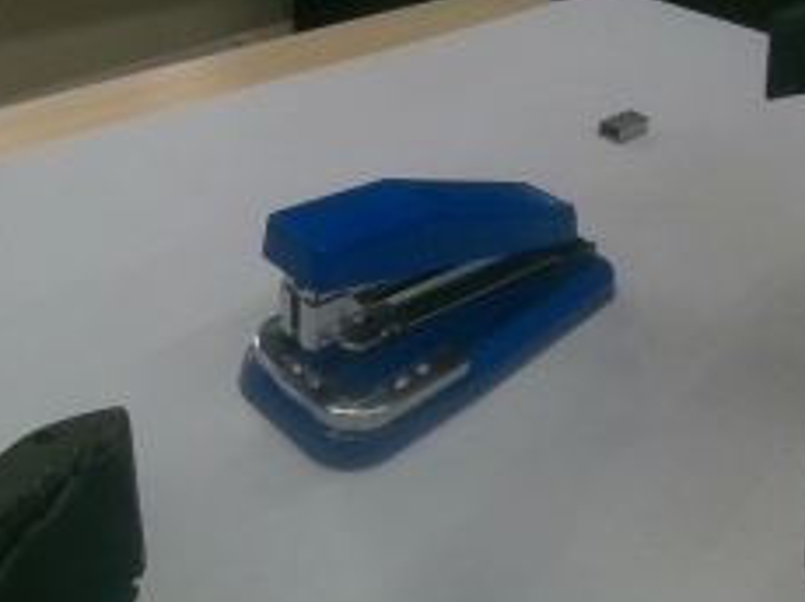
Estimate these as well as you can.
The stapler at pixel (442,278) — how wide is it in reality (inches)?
Roughly 2.9 in.

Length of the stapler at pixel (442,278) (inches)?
About 4.4 in, I think.

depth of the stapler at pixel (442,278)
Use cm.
I'd estimate 22.7 cm.

